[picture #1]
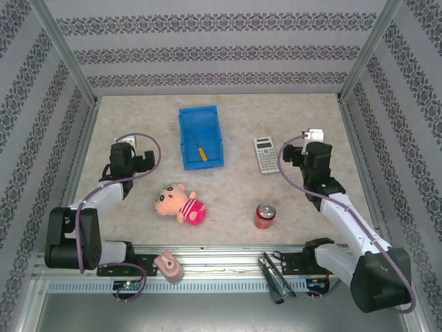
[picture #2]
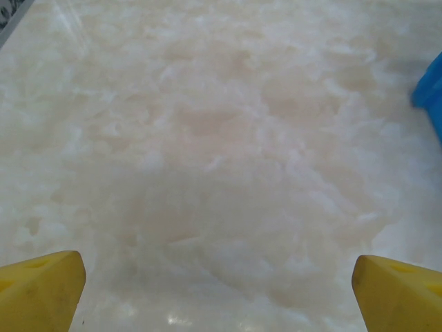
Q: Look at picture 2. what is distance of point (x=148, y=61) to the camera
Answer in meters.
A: 0.263
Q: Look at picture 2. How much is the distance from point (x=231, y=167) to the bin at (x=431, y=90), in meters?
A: 0.174
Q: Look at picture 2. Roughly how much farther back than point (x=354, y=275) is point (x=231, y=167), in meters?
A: 0.114
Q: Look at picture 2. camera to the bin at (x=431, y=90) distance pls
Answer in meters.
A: 0.216
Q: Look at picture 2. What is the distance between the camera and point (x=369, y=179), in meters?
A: 0.207
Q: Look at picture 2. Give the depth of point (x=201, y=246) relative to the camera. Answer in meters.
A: 0.183
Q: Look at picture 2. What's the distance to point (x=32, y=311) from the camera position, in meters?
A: 0.068
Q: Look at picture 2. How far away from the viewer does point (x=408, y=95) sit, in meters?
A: 0.246
